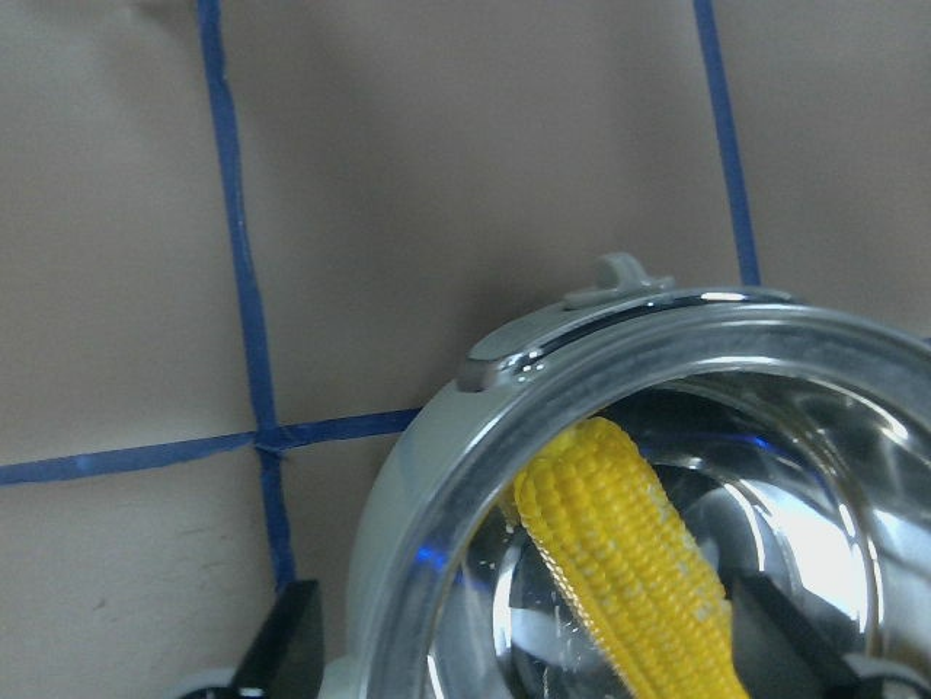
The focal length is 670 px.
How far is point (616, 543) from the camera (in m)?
0.23
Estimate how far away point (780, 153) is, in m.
0.34
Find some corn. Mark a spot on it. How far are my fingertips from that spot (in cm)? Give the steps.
Where the fingertips would meet: at (521, 594), depth ≈ 16.0 cm
Corn: at (632, 574), depth ≈ 22.9 cm
Ahead = object depth − fingertip depth = 22.9 − 16.0 = 6.9 cm
Right of the fingertips ≈ 4.3 cm
Down from the fingertips ≈ 1.8 cm
Straight-line distance = √(ahead² + right² + down²) = √(6.9² + 4.3² + 1.8²) = 8.3 cm
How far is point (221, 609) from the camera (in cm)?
30.0
